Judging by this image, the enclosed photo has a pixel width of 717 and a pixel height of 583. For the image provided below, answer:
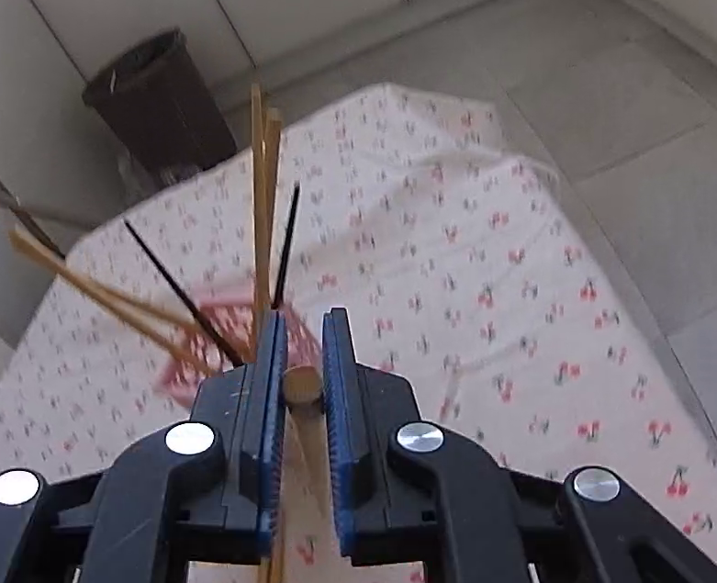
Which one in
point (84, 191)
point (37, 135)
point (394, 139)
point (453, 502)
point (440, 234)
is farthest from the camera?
point (84, 191)

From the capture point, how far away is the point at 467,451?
0.253 ft

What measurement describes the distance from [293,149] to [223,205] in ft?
0.34

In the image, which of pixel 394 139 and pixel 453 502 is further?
pixel 394 139

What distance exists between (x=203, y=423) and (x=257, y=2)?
1.28 metres

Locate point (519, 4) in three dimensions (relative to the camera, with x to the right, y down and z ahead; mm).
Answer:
(401, -666, 1189)

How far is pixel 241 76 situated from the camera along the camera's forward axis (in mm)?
1284

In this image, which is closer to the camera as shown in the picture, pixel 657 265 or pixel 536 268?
pixel 536 268

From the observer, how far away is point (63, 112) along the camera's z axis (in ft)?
3.59

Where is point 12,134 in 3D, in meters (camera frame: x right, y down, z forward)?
(-0.660, -0.279, 0.905)

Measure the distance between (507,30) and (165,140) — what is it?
0.78 metres

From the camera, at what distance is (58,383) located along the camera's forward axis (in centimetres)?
52.6

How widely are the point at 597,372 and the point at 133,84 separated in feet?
3.15

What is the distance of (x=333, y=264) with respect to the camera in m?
0.49

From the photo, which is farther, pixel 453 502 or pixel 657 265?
pixel 657 265

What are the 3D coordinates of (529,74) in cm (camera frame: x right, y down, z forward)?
(33.7, -40.3, 99.9)

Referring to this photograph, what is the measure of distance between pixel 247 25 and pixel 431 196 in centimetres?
92.4

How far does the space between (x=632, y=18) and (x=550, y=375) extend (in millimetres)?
983

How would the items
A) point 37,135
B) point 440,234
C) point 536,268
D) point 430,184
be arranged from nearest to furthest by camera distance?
point 536,268
point 440,234
point 430,184
point 37,135

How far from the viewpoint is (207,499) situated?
0.07 meters

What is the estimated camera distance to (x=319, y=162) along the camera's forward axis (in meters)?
0.59

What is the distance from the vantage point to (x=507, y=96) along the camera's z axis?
0.98 meters

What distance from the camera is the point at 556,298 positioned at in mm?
384
